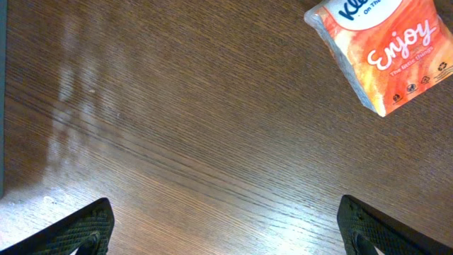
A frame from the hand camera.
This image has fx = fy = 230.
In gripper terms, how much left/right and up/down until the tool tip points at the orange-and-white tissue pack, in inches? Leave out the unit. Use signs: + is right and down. 3.2, -2.5
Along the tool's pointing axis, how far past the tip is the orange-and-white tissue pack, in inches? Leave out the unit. 2.1
